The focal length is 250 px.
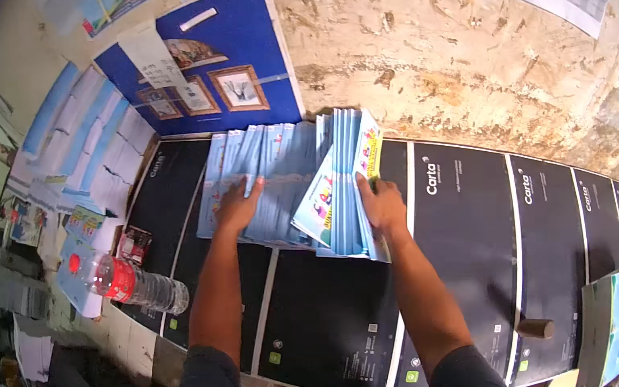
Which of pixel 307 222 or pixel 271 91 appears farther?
pixel 271 91

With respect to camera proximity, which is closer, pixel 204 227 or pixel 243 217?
pixel 243 217

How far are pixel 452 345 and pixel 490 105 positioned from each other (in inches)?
19.31

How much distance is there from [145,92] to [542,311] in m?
1.208

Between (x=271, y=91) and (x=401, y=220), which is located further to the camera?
(x=271, y=91)

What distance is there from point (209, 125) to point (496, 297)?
88.7 cm

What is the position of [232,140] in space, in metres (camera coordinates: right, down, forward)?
(-0.213, -0.148, 0.659)

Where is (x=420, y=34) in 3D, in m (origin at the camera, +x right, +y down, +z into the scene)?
(0.189, -0.280, 0.336)

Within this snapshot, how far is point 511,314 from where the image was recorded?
13.97 inches

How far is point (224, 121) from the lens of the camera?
671mm

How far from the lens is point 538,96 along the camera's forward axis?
0.334 m

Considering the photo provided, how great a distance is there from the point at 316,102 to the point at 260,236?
0.330 m

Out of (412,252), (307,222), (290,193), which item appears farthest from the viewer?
(290,193)

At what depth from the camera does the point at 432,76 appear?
1.364 feet

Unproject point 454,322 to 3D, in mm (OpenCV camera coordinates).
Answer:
(195, 175, 261)

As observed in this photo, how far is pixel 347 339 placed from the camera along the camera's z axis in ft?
1.402

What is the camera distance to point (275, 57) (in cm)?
45.5

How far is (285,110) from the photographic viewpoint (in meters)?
0.601

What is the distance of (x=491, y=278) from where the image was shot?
0.407 metres

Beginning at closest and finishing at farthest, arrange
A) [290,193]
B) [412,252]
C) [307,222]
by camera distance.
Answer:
[412,252], [307,222], [290,193]

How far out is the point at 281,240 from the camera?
492mm

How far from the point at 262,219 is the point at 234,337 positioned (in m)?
0.262

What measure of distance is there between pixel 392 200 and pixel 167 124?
735 millimetres
